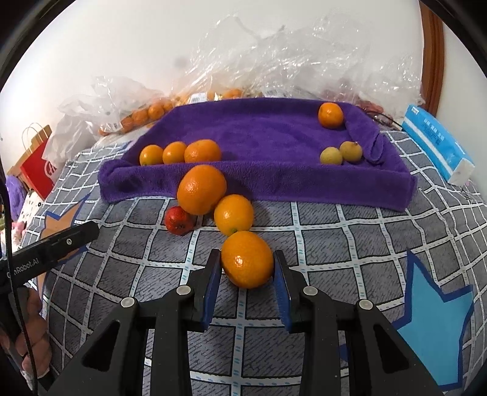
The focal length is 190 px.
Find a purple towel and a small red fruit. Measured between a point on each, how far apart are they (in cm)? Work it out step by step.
Purple towel: at (258, 134), depth ~ 25.2 cm
Small red fruit: at (178, 220), depth ~ 14.4 cm
Gap in the image plane ~ 13.4 cm
Depth gap = 25.2 - 14.4 = 10.8 cm
Distance = sqrt(gap in the image plane**2 + depth gap**2) = sqrt(13.4**2 + 10.8**2) = 17.2 cm
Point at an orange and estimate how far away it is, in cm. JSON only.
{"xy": [247, 259], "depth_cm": 10.1}
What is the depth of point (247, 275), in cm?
10.0
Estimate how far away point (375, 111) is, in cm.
27.5
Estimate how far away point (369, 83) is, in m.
0.301
